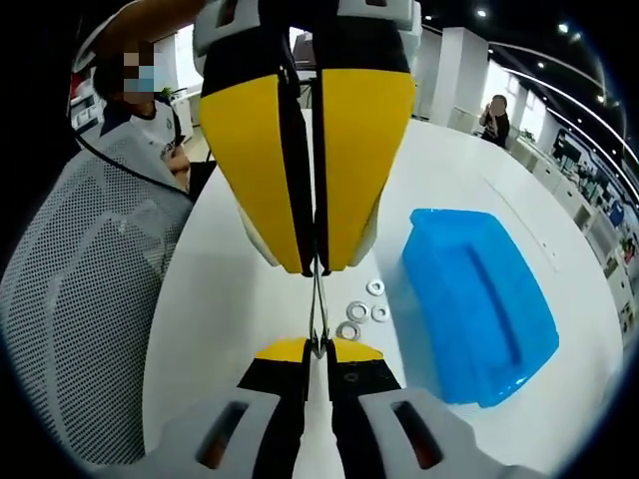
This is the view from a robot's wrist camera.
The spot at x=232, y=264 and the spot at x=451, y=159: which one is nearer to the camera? the spot at x=232, y=264
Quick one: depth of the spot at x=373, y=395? 0.05 m
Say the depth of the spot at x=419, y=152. 0.42 m
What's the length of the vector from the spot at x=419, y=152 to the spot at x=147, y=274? 0.55 m
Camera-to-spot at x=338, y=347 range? 0.09 m
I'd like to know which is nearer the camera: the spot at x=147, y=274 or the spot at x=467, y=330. the spot at x=467, y=330
